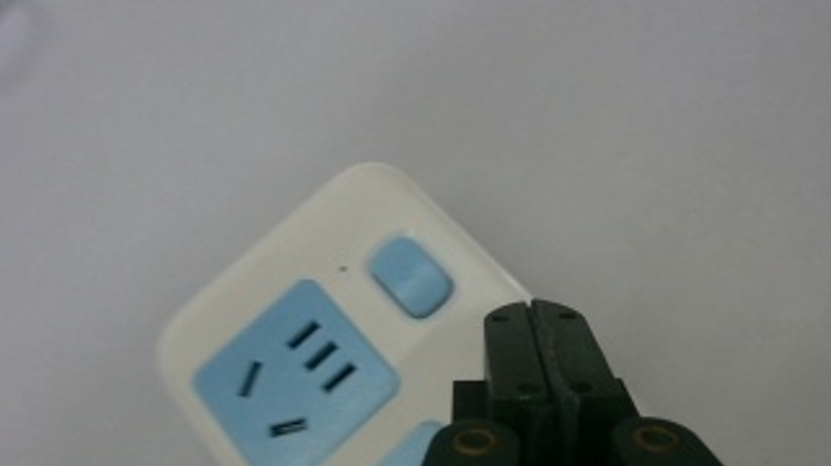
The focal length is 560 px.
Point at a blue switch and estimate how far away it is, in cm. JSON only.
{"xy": [412, 278], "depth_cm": 12.0}
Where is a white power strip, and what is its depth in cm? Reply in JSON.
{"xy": [317, 350], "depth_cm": 11.9}
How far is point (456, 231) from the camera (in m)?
0.124
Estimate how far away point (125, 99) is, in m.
0.182
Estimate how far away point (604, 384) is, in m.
0.080
